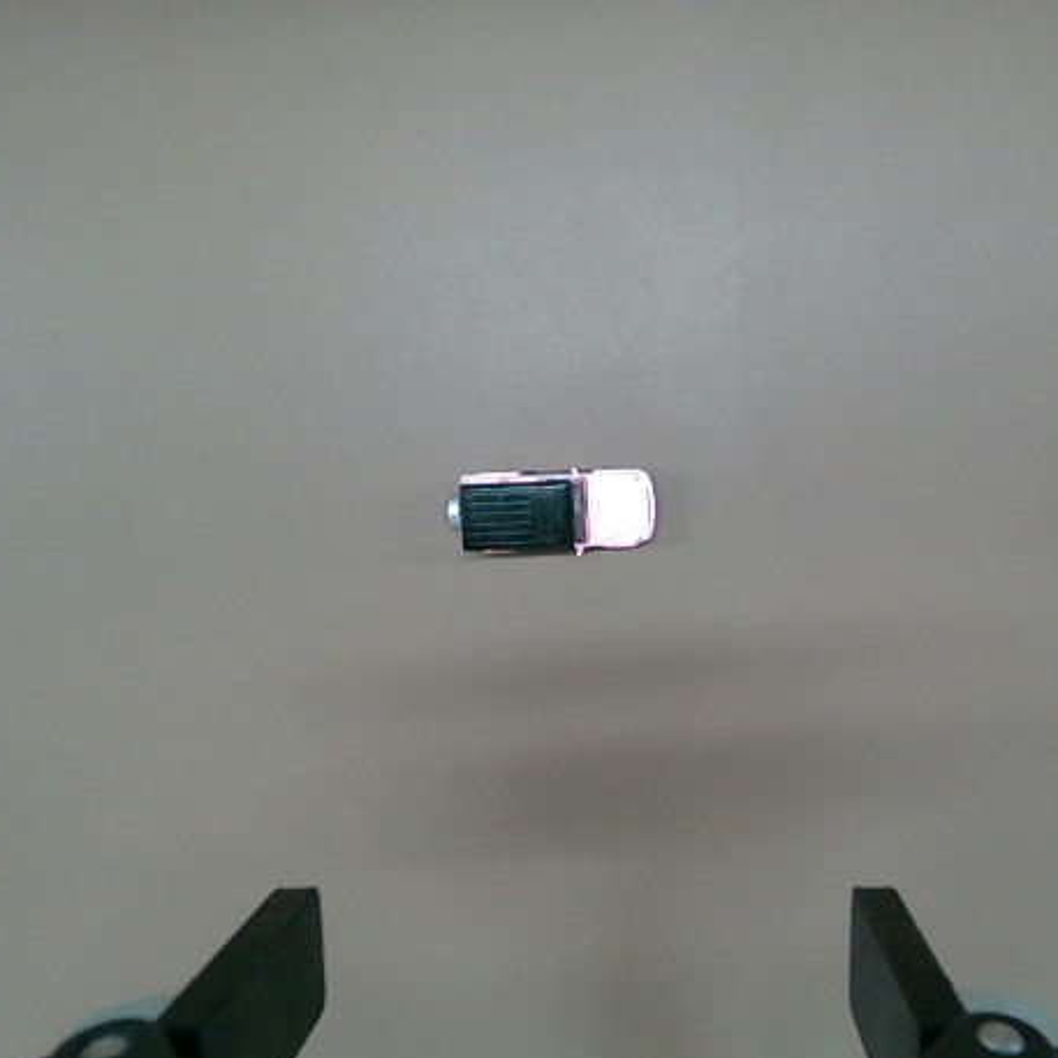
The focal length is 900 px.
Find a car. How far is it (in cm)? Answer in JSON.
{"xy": [508, 510], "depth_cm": 56.5}
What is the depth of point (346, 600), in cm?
61.6
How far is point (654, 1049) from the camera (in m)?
0.671
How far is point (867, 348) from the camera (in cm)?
58.7
